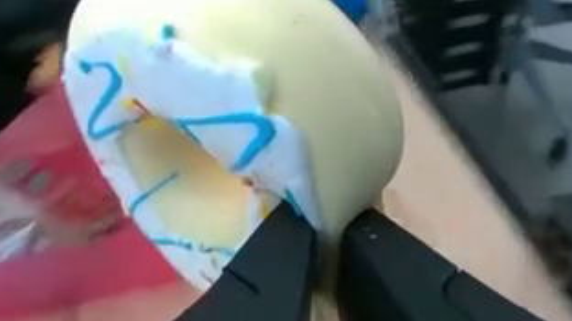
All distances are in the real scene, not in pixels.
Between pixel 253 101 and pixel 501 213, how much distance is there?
0.41m

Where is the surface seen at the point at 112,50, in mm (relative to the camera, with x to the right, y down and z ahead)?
(-31, -20, 104)

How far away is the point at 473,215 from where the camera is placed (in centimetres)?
45.7

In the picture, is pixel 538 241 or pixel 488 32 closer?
pixel 538 241

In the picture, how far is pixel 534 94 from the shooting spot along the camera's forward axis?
186.6 centimetres

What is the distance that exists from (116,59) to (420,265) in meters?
0.06

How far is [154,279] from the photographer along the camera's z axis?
0.41m

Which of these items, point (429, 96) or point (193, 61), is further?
point (429, 96)

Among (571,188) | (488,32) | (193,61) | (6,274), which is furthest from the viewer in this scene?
(571,188)

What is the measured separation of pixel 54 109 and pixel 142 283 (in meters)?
0.18

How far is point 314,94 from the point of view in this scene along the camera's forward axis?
92mm

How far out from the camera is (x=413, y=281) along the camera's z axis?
0.07 m

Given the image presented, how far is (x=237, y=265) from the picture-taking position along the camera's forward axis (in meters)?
0.08

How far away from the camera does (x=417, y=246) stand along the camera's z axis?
0.08 m

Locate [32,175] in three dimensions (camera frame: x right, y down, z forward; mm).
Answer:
(-202, 11, 468)

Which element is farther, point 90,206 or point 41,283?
point 90,206

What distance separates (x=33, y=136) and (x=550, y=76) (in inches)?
71.41

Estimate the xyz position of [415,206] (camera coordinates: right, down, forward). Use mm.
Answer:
(99, 34, 465)

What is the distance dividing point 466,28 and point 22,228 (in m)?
0.60

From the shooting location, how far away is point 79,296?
0.40 metres

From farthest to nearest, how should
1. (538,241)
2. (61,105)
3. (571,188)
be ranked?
(571,188), (61,105), (538,241)

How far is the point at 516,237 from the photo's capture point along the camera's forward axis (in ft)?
1.44
